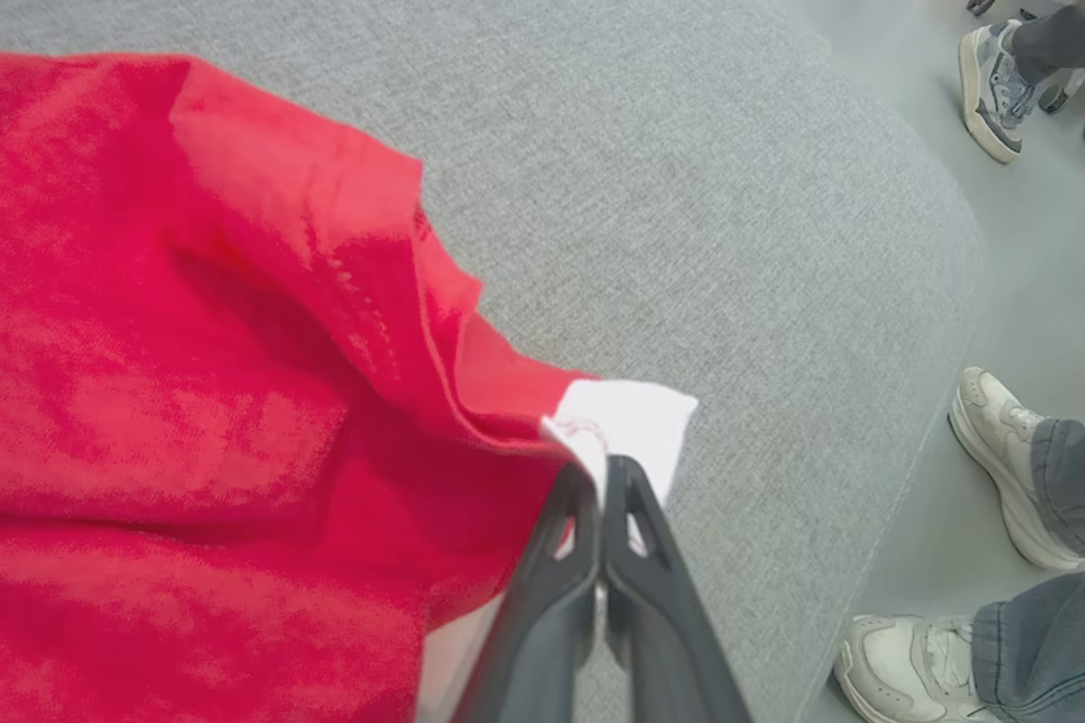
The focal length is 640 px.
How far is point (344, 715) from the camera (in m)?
0.104
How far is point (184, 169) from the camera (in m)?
0.124
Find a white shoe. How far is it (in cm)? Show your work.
Position in the image: (903, 655)
Edges: (841, 687), (971, 658)
Span in the image = √((971 - 841)² + (687 - 658)²) = 133 px
Real span ≈ 12.3 cm
Depth = focal length × real span / span in the image = 640 × 12.3 / 133 = 59.2 cm
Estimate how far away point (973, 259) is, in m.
0.358
